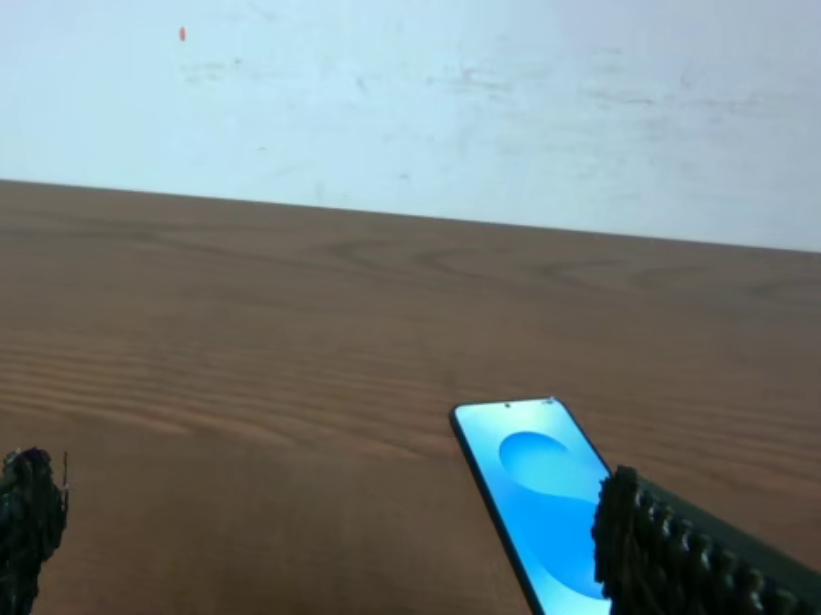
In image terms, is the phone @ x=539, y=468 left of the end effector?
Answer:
No
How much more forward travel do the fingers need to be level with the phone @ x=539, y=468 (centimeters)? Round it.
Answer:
17
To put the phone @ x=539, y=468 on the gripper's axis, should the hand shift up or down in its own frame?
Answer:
down
